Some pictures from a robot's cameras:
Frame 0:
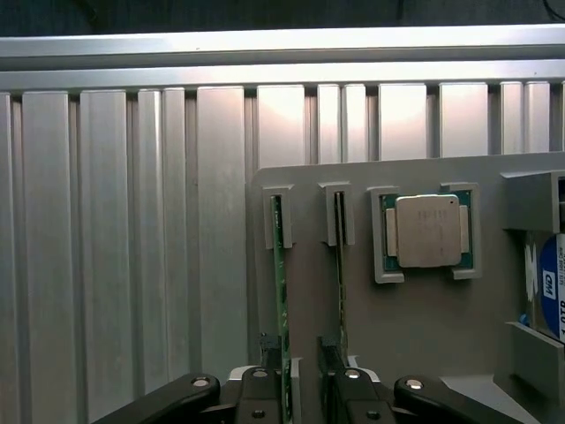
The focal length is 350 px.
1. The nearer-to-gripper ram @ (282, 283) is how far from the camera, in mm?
210 millimetres
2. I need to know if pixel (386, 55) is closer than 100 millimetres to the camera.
No
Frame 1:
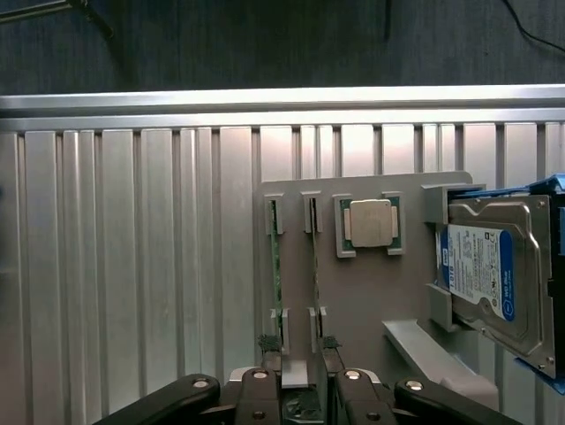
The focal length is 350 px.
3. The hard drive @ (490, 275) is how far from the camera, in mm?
241 millimetres
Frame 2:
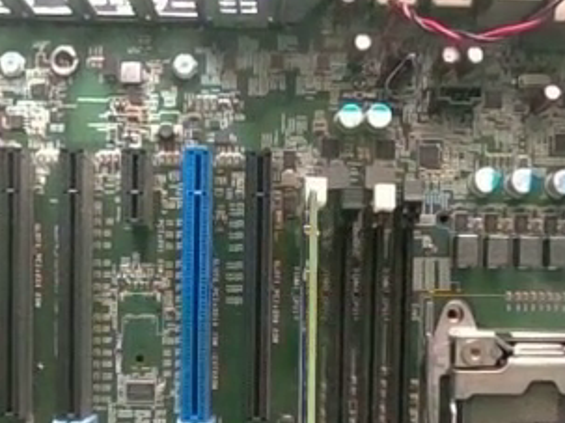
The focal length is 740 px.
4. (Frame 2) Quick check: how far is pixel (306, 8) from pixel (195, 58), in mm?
42 millimetres
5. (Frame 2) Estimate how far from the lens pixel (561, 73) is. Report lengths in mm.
261 millimetres
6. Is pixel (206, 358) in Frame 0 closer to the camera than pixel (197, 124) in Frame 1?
Yes
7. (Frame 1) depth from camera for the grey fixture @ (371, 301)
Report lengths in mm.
337 millimetres
